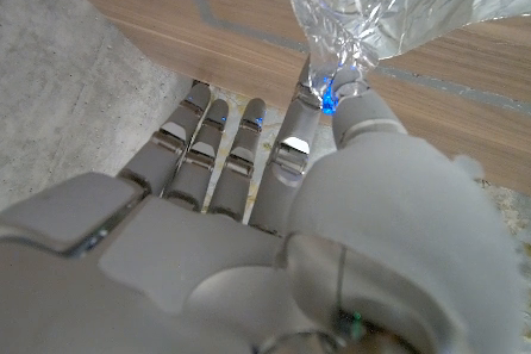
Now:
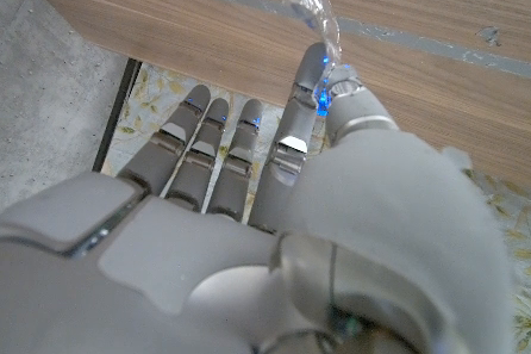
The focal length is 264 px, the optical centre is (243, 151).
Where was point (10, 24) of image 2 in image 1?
[93, 65]
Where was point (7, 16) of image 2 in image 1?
[91, 57]
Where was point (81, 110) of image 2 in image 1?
[148, 129]
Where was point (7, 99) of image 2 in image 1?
[91, 134]
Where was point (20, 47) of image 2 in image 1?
[101, 83]
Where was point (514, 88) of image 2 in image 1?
out of view
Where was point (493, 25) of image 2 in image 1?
out of view
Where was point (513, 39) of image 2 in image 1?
out of view
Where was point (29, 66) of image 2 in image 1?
[107, 99]
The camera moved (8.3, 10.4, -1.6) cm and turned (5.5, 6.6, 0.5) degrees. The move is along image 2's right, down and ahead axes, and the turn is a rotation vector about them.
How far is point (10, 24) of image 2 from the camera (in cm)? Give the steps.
Same point in image 1: (93, 65)
Lens distortion: small, but non-square pixels can throw off triangulation
Estimated depth ≈ 43.9 cm
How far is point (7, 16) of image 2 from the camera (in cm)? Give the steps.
Same point in image 1: (91, 57)
Lens distortion: small, but non-square pixels can throw off triangulation
Estimated depth ≈ 43.2 cm
